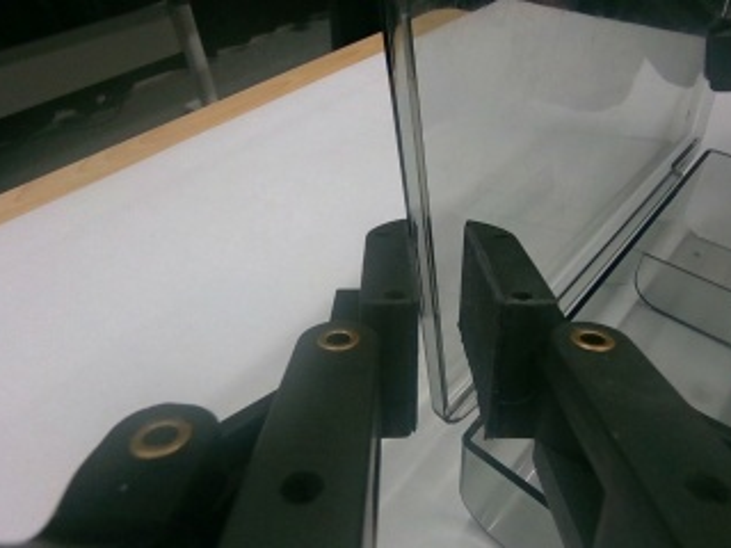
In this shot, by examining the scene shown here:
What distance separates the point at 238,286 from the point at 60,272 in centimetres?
9.0

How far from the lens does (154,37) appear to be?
62.20 inches

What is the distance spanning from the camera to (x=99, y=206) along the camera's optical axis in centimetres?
28.8

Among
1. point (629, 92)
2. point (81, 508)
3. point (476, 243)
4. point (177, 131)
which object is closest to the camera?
point (81, 508)

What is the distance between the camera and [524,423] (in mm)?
87

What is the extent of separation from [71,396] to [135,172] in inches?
6.32

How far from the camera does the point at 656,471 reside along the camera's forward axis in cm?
4.9

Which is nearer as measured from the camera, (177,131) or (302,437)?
(302,437)

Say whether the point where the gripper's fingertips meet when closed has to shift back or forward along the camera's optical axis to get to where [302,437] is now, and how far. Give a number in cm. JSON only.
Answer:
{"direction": "back", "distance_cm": 5.3}

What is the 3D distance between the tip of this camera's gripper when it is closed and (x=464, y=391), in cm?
2.8

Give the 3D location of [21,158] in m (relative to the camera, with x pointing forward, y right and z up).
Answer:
(1.731, -1.136, 0.384)

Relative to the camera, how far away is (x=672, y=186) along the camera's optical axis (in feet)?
0.617

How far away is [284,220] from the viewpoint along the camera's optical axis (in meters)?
0.267

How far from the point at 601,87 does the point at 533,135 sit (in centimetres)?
4.4

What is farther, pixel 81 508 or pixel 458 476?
pixel 458 476

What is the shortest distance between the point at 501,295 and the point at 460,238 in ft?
0.081

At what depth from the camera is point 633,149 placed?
6.71 inches

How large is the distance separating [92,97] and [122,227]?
6.377 ft

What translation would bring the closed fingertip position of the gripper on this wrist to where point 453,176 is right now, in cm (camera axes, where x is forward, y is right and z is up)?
(-1.6, -0.2, 2.1)

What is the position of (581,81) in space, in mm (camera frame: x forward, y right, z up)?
(125, 56, 50)

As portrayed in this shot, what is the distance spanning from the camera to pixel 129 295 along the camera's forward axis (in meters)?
0.234

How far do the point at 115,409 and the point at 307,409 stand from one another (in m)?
0.158

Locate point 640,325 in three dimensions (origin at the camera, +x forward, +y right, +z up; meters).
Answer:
(0.193, 0.112, -0.021)

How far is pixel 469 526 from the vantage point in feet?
0.486

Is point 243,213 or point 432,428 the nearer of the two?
point 432,428

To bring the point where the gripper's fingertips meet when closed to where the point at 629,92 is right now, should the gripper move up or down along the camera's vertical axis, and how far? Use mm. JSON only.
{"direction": "up", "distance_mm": 62}

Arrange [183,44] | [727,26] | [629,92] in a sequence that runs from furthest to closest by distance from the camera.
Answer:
[183,44] > [727,26] > [629,92]
